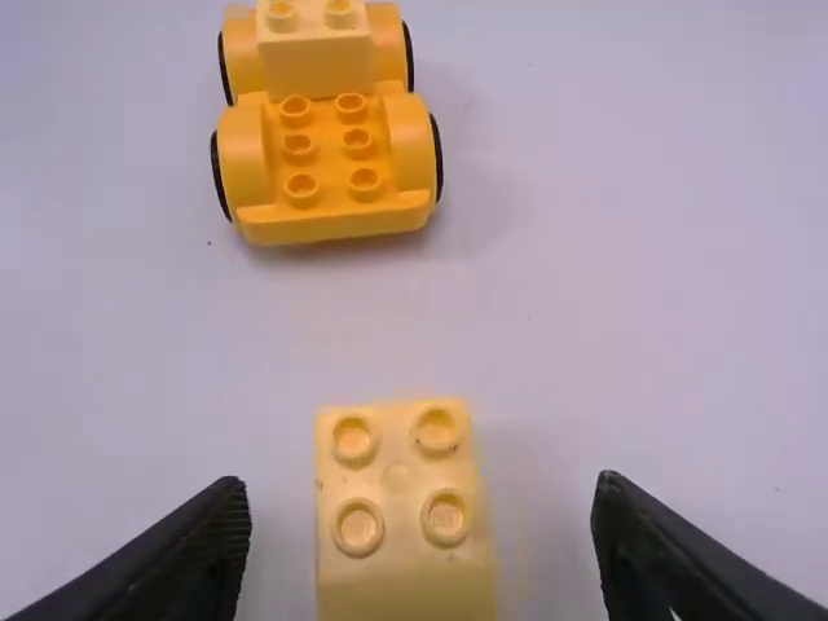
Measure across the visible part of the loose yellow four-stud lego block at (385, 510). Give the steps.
True size ≈ 3.1 cm
Edges: (316, 511), (486, 509)
Apparent size = sqrt((486 - 316)^2 + (511 - 509)^2) = 170 px
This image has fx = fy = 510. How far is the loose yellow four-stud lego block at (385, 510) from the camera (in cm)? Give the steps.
Depth = focal length * true size / apparent size = 510 * 3.1 / 170 = 9.3 cm
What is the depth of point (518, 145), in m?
0.178
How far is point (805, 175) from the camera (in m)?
0.177
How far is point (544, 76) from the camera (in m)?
0.200
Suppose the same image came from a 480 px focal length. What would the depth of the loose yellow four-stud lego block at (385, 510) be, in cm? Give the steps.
Depth = focal length * true size / apparent size = 480 * 3.1 / 170 = 8.8 cm
